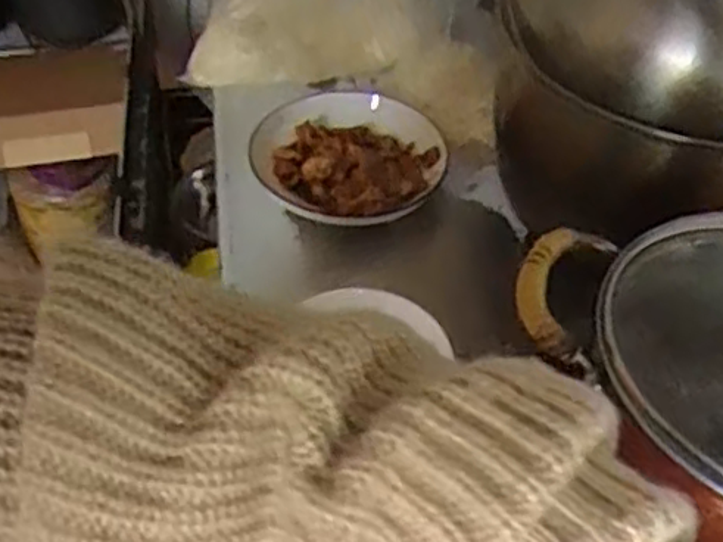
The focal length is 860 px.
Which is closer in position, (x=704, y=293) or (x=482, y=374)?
(x=482, y=374)

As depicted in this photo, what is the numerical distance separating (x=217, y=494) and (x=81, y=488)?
0.026 m

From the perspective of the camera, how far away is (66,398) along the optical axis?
0.176m

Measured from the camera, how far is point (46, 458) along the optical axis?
171 mm

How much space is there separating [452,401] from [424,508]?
24 millimetres

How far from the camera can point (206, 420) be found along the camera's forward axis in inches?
7.07

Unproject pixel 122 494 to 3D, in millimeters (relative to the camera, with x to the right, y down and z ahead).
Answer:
(-47, 44, 174)

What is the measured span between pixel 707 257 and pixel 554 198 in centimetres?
26.2

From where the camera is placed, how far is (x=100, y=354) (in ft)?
0.601

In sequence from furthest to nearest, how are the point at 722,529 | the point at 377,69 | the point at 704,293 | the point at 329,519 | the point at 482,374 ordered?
the point at 377,69 → the point at 704,293 → the point at 722,529 → the point at 482,374 → the point at 329,519

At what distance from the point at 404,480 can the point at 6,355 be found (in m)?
0.087

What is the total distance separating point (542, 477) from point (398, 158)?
61.0cm

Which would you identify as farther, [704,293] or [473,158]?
[473,158]

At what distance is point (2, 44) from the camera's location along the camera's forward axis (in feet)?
4.745

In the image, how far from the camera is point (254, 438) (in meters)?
0.180

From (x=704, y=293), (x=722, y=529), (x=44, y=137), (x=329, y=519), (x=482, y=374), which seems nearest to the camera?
(x=329, y=519)

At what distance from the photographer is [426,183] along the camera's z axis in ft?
2.454

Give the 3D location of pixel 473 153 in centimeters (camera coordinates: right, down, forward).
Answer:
(10.4, -10.9, 79.4)

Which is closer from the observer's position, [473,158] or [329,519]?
[329,519]

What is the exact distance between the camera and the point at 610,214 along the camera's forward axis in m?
0.725

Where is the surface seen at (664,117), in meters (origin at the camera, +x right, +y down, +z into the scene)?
(0.218, -0.111, 0.609)

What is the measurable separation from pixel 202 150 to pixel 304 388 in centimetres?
111.0

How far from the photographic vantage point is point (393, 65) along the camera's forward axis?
87.0 cm
